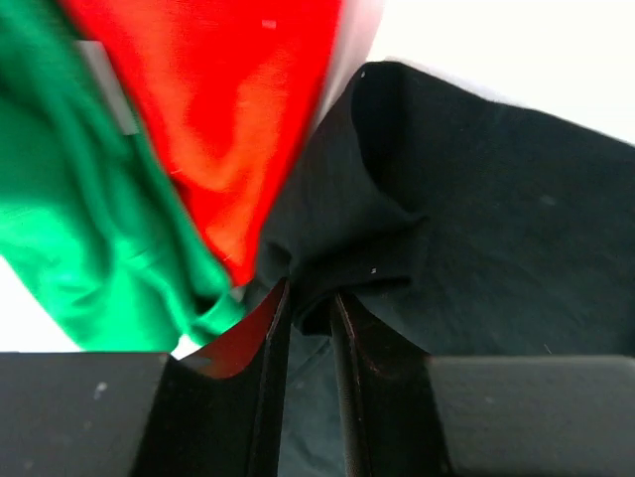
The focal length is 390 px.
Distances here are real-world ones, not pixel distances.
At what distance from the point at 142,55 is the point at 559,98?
114 mm

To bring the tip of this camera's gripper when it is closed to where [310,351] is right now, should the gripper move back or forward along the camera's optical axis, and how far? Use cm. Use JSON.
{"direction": "forward", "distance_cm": 4.6}

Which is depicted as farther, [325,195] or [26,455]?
[325,195]

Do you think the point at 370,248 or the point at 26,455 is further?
the point at 370,248

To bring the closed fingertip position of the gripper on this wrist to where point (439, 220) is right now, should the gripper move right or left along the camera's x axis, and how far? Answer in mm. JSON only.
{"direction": "right", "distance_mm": 46}

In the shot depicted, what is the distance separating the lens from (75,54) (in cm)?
11.1

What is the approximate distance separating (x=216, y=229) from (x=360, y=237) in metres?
0.055

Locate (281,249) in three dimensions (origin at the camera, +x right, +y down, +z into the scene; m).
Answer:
(-0.014, 0.003, 0.146)

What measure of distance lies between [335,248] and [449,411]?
0.103 meters

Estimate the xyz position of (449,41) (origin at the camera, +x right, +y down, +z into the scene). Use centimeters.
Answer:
(3.7, -5.7, 11.0)

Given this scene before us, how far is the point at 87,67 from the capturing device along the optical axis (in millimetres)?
114

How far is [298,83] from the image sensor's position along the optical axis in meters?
0.109

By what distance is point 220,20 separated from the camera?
9.0cm

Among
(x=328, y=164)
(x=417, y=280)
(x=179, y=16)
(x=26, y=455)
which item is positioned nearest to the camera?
(x=26, y=455)

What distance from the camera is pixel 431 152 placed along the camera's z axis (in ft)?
0.417

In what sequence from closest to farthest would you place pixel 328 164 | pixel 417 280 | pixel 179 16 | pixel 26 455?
pixel 26 455 < pixel 179 16 < pixel 328 164 < pixel 417 280

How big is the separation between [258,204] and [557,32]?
10.0cm

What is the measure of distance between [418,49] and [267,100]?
0.047 metres

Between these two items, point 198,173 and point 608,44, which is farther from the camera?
point 198,173

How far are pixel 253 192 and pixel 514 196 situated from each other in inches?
3.38

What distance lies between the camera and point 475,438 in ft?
0.100

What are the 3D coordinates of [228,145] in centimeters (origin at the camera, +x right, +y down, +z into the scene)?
(-2.9, -3.0, 12.4)

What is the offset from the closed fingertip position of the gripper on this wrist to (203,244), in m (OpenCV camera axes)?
(-0.041, -0.017, 0.001)

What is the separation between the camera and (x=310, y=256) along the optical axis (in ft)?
0.449

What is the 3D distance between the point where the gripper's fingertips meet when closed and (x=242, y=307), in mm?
44

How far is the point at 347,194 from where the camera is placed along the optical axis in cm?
12.3

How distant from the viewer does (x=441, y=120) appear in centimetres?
12.0
